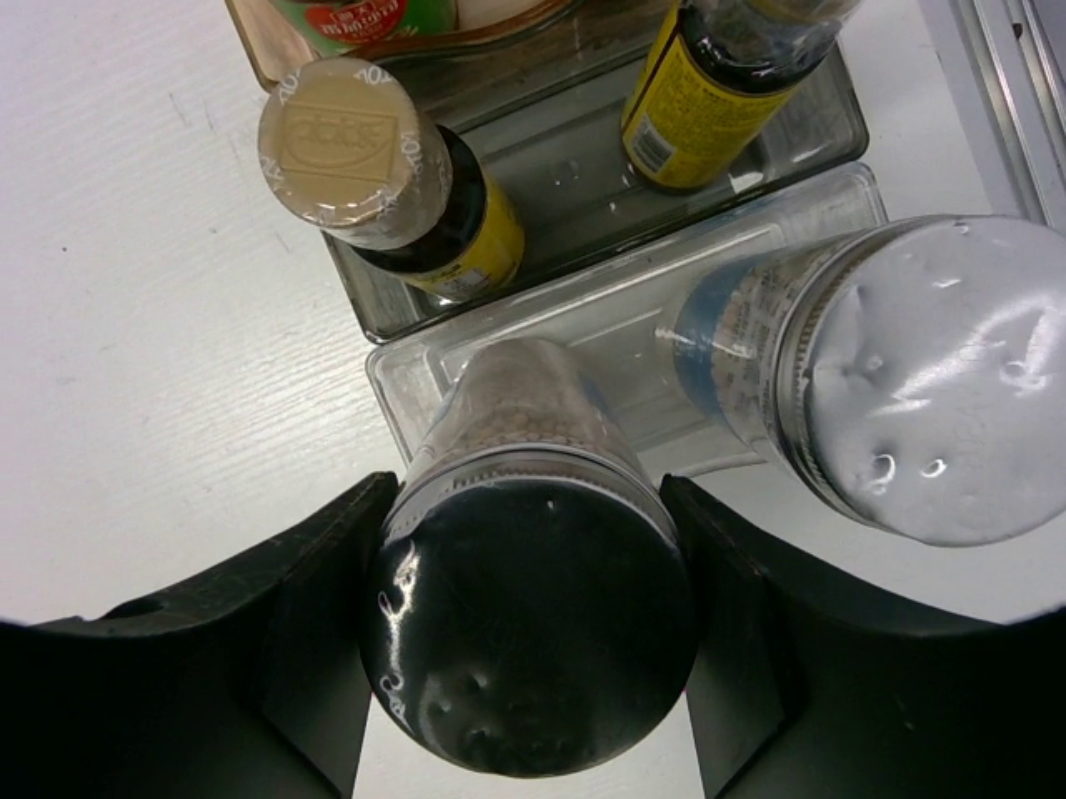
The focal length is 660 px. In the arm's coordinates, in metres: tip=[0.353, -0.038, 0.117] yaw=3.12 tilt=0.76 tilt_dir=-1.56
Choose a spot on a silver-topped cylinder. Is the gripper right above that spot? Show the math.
Silver-topped cylinder: at (533, 668)
Going straight down, the gripper lands at: (527, 488)
Error right in the image ≈ 0.003 m
Error up in the image ≈ -0.014 m
Image right, in the arm's axes = (cos(yaw), sin(yaw)) = (cos(3.12), sin(3.12)) = (-1.000, 0.022)
Image up, in the arm's axes = (-sin(yaw), cos(yaw)) = (-0.022, -1.000)
Move = error right × image right + error up × image up = 0.003 × (-1.000, 0.022) + (-0.014) × (-0.022, -1.000) = (-0.003, 0.014) m
New position = tip + move = (0.353, -0.038) + (-0.003, 0.014) = (0.350, -0.024) m
Length of the move = √((-0.003)² + 0.014²) = 0.014 m
Lined up (within 0.02 m)? 0.014 < 0.02, so yes
